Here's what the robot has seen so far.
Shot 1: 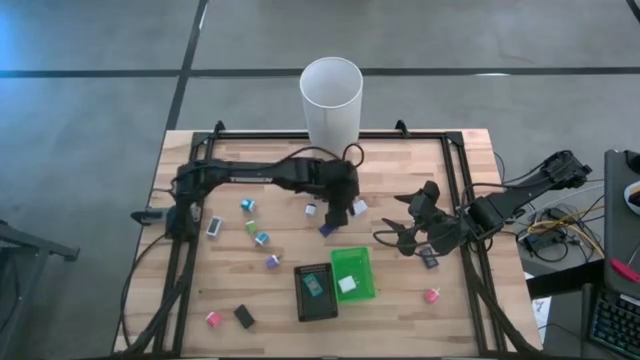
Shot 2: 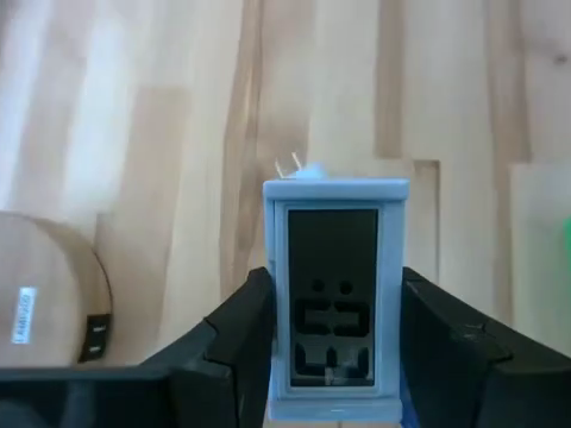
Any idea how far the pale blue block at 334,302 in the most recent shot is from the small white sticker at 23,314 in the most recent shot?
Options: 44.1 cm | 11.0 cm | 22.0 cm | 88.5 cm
22.0 cm
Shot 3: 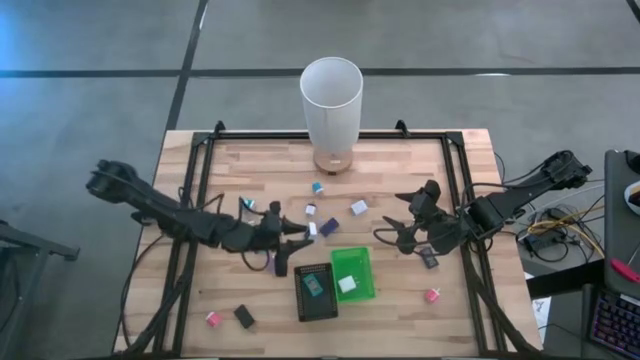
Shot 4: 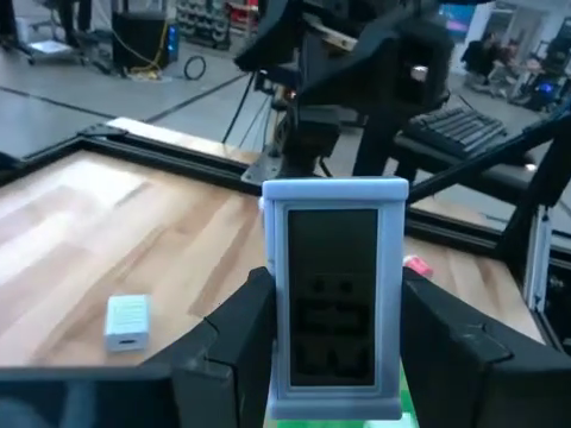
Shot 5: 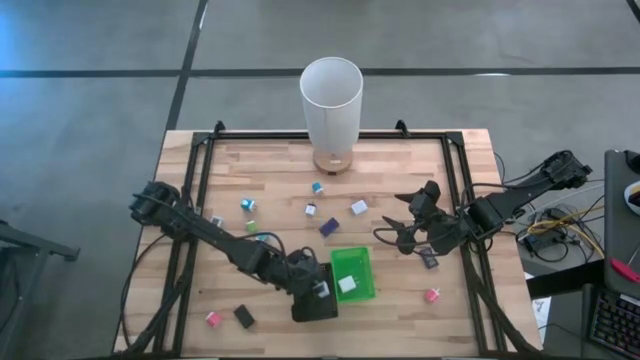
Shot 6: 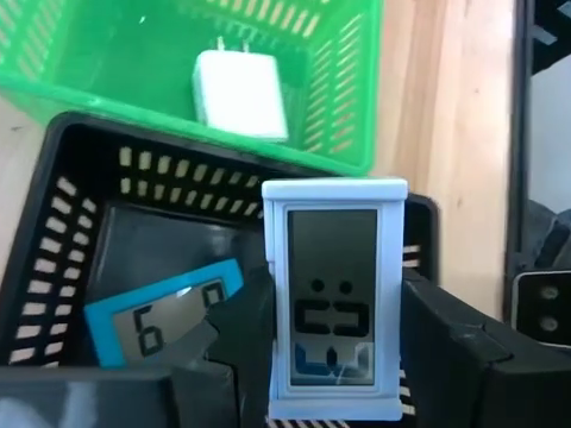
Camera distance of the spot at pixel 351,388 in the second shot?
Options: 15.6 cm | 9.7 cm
9.7 cm
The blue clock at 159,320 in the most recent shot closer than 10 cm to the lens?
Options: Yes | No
No
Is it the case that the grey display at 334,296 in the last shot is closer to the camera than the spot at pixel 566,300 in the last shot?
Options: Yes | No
Yes
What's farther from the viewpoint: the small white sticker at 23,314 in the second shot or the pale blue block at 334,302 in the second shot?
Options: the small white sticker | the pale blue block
the small white sticker
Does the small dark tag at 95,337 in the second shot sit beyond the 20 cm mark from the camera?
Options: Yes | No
Yes
